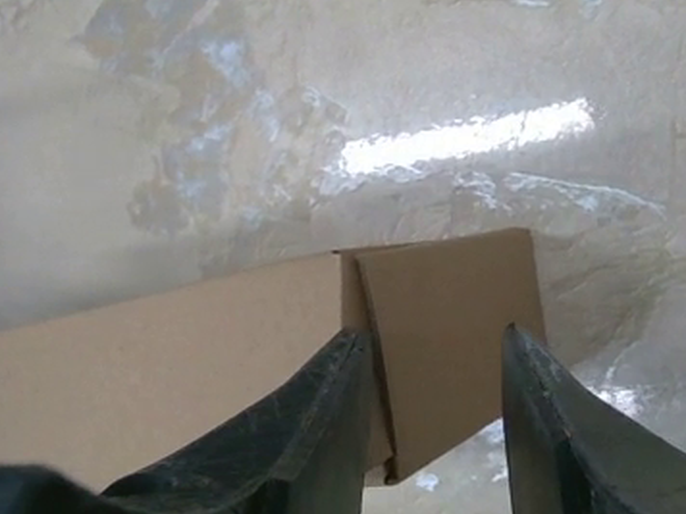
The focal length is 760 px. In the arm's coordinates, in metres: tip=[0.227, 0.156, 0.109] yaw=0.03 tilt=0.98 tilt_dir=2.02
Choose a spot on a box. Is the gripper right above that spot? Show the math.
Box: pixel (97, 393)
Where the gripper would land: (600, 306)
Offset right in the picture ≈ -0.104 m
Offset up in the picture ≈ -0.020 m
Picture right, in the arm's axes = (cos(yaw), sin(yaw)) = (cos(0.03), sin(0.03)) = (1.000, 0.030)
Picture up, in the arm's axes = (-sin(yaw), cos(yaw)) = (-0.030, 1.000)
Move = offset right · picture right + offset up · picture up = -0.104 · (1.000, 0.030) + (-0.020) · (-0.030, 1.000) = (-0.103, -0.023) m
Target = tip + move = (0.227, 0.156) + (-0.103, -0.023) = (0.124, 0.133) m
Distance to move = √((-0.103)² + (-0.023)²) = 0.106 m
Lined up (within 0.02 m)? 0.106 ≥ 0.02, so no
